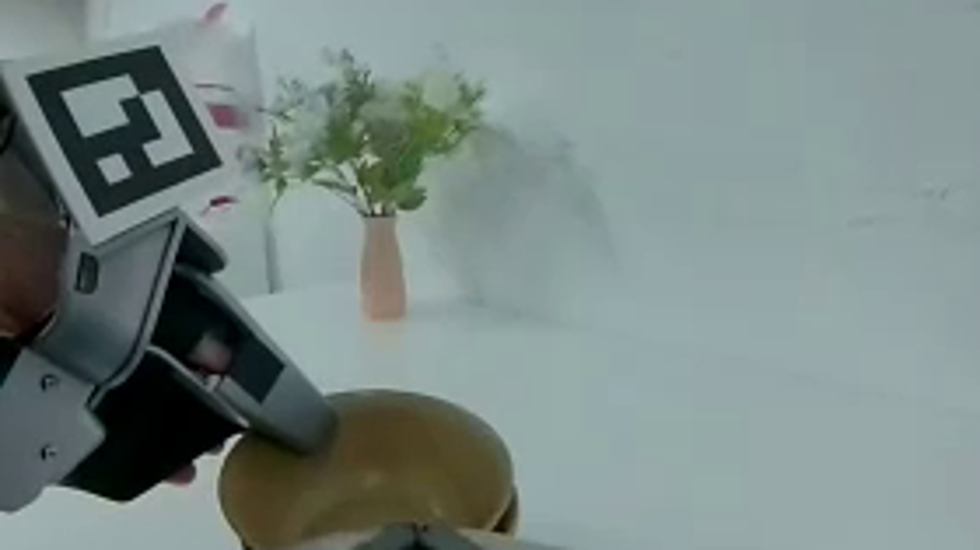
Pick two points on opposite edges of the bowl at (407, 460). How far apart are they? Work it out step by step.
Physical size ≈ 12.2 cm
Opposite edges: (217, 480), (506, 450)
Apparent size = sqrt((506 - 217)^2 + (480 - 450)^2) = 291 px
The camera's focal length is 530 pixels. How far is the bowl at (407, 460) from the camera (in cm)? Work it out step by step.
Depth = focal length * physical size / apparent size = 530 * 12.2 / 291 = 22.2 cm
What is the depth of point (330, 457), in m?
0.237
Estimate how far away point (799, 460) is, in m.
0.294
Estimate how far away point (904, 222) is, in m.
0.323
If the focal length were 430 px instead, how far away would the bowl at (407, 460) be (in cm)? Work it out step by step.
Depth = focal length * physical size / apparent size = 430 * 12.2 / 291 = 18.0 cm
